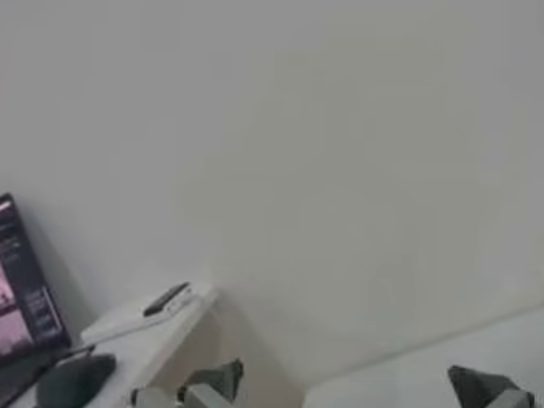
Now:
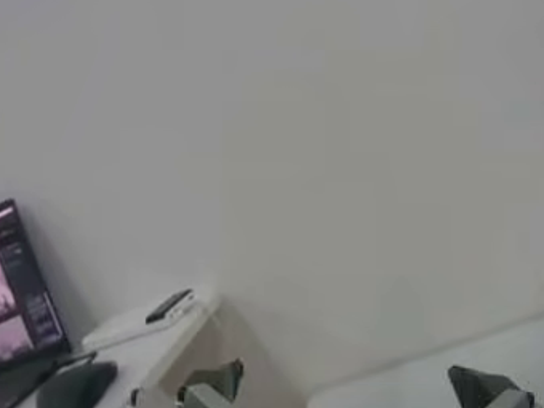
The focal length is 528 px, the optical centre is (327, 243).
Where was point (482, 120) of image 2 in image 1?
[478, 112]
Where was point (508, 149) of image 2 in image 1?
[504, 140]
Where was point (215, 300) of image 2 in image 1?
[212, 293]
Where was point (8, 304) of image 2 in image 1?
[7, 299]
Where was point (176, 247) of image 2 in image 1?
[174, 240]
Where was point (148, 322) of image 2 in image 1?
[145, 315]
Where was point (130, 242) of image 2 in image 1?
[128, 236]
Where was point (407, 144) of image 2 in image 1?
[403, 136]
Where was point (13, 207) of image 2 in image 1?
[11, 201]
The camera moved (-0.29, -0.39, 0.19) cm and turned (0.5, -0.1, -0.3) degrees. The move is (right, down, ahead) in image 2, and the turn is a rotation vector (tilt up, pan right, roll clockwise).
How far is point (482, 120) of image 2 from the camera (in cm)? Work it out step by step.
Same point in image 1: (478, 112)
Lens distortion: small
Without the rotation = (478, 112) rotated by (-0.5, 0.1, 0.3) degrees = (479, 118)
Parallax in x = 479 - 482 = -3 px, too small to triangulate
Depth by eye ≈ 65.5 cm
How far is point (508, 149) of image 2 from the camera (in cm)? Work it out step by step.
Same point in image 1: (504, 140)
Lens distortion: small
Without the rotation = (504, 140) rotated by (-0.5, 0.1, 0.3) degrees = (505, 146)
Parallax in x = 505 - 508 = -3 px, too small to triangulate
Depth by eye ≈ 66.0 cm
